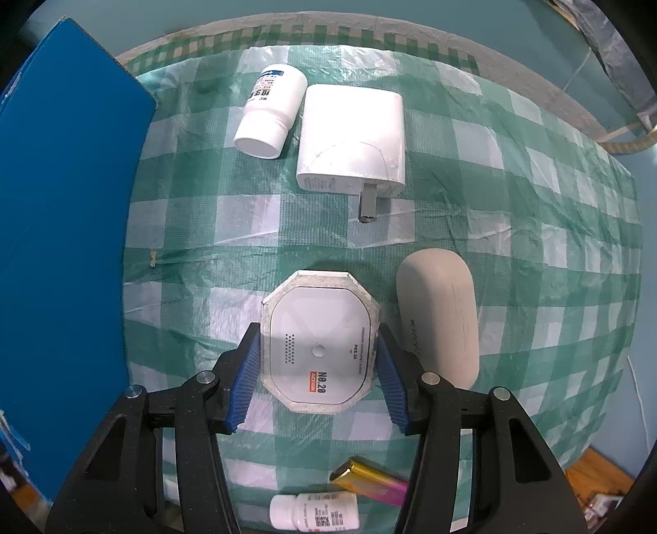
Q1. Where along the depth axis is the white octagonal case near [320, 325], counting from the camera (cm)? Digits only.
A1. 9.9

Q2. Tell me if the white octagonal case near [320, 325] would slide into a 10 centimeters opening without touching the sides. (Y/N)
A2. Y.

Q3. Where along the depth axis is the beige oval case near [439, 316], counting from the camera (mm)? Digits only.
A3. 89

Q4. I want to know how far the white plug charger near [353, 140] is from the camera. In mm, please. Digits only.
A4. 97

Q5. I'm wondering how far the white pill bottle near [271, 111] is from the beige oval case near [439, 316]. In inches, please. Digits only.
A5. 4.5

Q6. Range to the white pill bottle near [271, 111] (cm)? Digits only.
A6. 10.1

